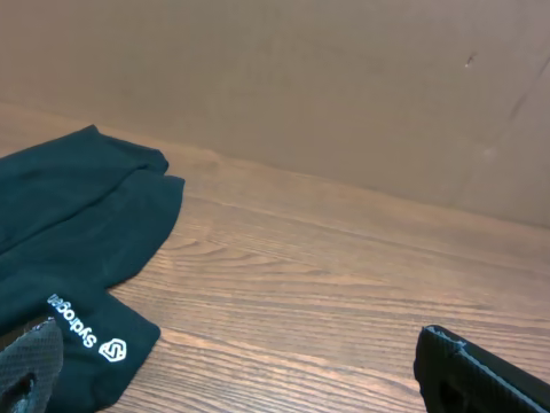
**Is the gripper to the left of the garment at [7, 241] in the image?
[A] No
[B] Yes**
[A] No

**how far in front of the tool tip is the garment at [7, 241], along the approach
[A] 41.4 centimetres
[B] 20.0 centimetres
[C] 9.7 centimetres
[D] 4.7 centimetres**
[B] 20.0 centimetres

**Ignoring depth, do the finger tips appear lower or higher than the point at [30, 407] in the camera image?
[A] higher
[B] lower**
[A] higher

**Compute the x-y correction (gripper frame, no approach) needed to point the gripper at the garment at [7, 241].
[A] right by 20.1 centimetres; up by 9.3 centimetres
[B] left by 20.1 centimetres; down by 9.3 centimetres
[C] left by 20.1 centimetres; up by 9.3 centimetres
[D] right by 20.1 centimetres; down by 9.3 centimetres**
[B] left by 20.1 centimetres; down by 9.3 centimetres

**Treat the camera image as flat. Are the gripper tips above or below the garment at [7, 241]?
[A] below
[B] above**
[A] below

